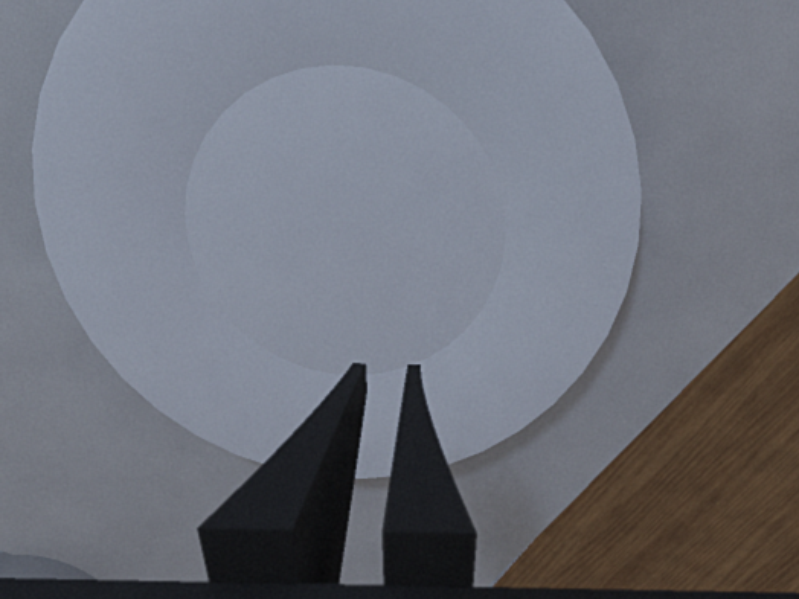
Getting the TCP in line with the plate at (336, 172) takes 24 mm left and 38 mm up.
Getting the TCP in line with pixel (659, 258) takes 102 mm right and 4 mm up.
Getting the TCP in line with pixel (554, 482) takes 71 mm right and 112 mm down.
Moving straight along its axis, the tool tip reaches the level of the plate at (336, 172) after 75 mm.
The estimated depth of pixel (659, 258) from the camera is 190 mm.
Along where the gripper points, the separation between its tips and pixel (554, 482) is 80 mm.
